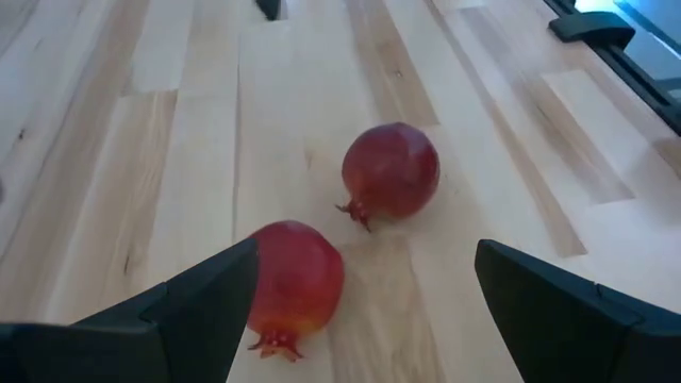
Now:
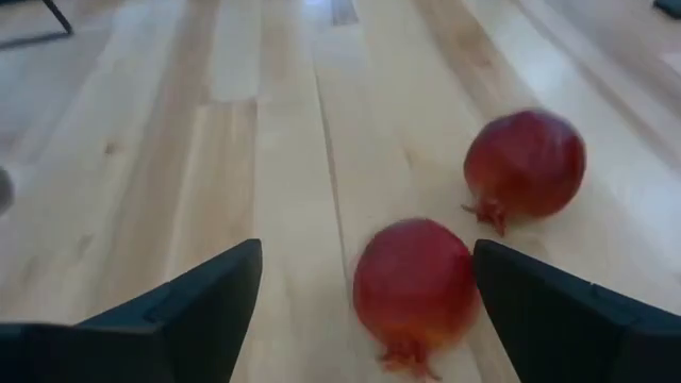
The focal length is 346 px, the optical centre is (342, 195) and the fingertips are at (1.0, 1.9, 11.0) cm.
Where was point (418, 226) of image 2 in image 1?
[289, 227]
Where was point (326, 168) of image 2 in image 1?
[231, 166]
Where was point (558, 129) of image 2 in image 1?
[416, 141]
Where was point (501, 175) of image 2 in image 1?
[365, 181]
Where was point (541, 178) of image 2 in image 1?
[398, 184]
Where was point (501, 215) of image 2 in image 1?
[365, 217]
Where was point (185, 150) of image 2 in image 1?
[100, 140]
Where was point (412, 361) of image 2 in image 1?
[284, 346]
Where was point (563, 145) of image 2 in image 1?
[418, 156]
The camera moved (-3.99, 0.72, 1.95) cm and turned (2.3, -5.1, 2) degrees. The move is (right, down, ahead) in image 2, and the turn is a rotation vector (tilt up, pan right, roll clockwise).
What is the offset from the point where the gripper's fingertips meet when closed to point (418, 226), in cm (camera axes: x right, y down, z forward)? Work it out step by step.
Match in image 1: (289, 227)
Lens distortion: small
Without the rotation = (289, 227) rotated by (-2.3, 5.1, -2) degrees = (321, 242)
Parallax in x = 321 - 418 = -97 px
Pixels from centre = 321 - 342 = -21 px
Depth = (focal length * move right - pixels from centre * move ahead) / parallax = (346 * (-3.99) - (-21) * 1.95) / (-97) = (-1380.54 - (-40.95)) / (-97) = -1339.59 / (-97) = 13.8 cm
Right of the camera = (x - centre x) * depth / focal length = (418 - 342) * 13.8 / 346 = 3.0 cm
Down from the camera = (y - centre y) * depth / focal length = (226 - 195) * 13.8 / 346 = 1.2 cm
Offset = (right, down, depth) - fingertips = (3.0, 1.2, 13.8) - (1.0, 1.9, 11.0) = (2.0, -0.7, 2.8) cm
Would the fingertips close on that exact spot? no
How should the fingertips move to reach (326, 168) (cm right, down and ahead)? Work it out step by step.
Match in image 1: (231, 166)
Lens distortion: small
Without the rotation = (231, 166) rotated by (-2.3, 5.1, -2) degrees = (264, 184)
Parallax in x = 264 - 326 = -62 px
Pixels from centre = 264 - 342 = -78 px
Depth = (focal length * move right - pixels from centre * move ahead) / parallax = (346 * (-3.99) - (-78) * 1.95) / (-62) = (-1380.54 - (-152.1)) / (-62) = -1228.44 / (-62) = 19.8 cm
Right of the camera = (x - centre x) * depth / focal length = (326 - 342) * 19.8 / 346 = -0.9 cm
Down from the camera = (y - centre y) * depth / focal length = (168 - 195) * 19.8 / 346 = -1.5 cm
Offset = (right, down, depth) - fingertips = (-0.9, -1.5, 19.8) - (1.0, 1.9, 11.0) = (-1.9, -3.4, 8.8) cm
Would the fingertips close on that exact spot? no
